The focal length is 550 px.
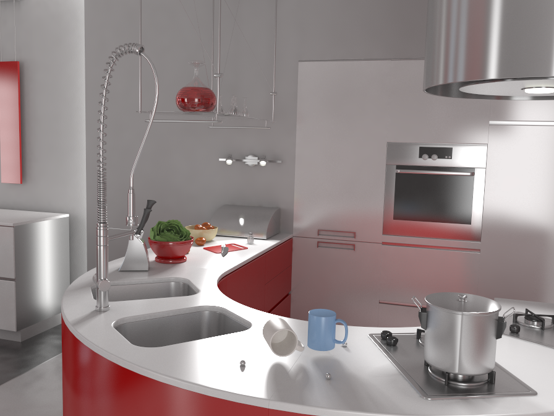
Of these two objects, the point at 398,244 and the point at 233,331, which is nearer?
the point at 233,331

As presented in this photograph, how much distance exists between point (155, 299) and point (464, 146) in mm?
2188

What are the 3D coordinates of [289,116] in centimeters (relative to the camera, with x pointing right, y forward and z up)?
(8, 367, 61)

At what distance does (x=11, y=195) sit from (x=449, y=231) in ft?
11.7

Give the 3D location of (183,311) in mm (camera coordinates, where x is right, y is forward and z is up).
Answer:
(-338, 1988, -376)

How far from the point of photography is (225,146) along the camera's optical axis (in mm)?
3820

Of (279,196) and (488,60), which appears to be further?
(279,196)

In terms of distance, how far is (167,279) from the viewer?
2431 mm

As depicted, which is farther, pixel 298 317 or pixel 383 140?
pixel 298 317

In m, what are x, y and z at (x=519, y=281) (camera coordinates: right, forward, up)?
(1.48, 3.36, -0.45)

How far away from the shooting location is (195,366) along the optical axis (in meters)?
1.48

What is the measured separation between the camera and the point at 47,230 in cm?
419

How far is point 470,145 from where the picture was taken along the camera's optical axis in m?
3.36

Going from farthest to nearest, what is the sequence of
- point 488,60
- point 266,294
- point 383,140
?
point 383,140, point 266,294, point 488,60

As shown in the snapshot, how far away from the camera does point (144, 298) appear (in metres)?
2.40

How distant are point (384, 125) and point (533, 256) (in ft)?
3.93

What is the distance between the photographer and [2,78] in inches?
177

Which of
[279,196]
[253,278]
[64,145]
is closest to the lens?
[253,278]

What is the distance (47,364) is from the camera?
3607mm

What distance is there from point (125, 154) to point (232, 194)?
894 millimetres

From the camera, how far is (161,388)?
4.66ft

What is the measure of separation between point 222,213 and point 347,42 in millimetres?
1375

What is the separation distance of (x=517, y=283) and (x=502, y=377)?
2101 millimetres
